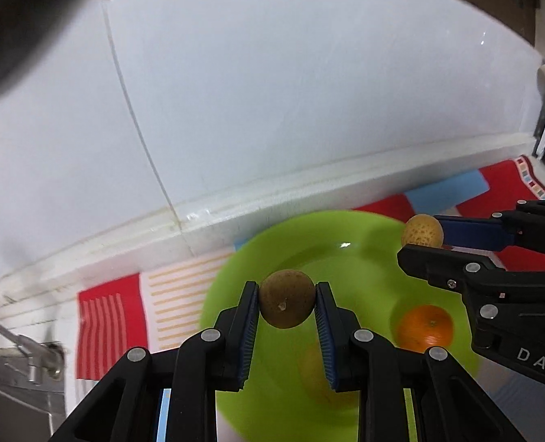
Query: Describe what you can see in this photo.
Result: A black gripper holds a round brown object above a green dish with round, fruit-like items in it. Another black gripper reaches in from the right, with a lighter brown round object at its tip. The dish rests on a cloth with red, white and blue patches in front of a plain white wall, and part of a metal tap shows on the left.
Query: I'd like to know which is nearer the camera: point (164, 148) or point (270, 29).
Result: point (270, 29)
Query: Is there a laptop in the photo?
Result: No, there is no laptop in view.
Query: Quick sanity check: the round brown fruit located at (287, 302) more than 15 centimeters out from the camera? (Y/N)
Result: N
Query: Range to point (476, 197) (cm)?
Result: 24.7 centimeters
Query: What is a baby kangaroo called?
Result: A joey
